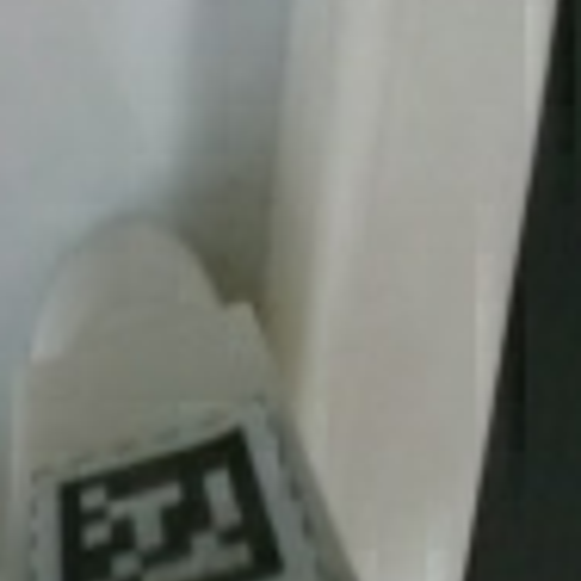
Operator: camera to point (528, 423) distance pls
Use inches. Round it.
Robot: 7 inches
Operator: What is the depth value of point (157, 472) in inches? Round it.
Robot: 4 inches
Operator: Say whether point (237, 454) is located less than 8 inches from the camera that shot this. Yes or no?
Robot: Yes
Operator: I need to know: is point (411, 219) nearer the camera than point (268, 392) is? Yes or no?
Robot: No
Operator: Please tell me the depth of point (114, 312) as seen from the camera. Use inches. Round it.
Robot: 5 inches
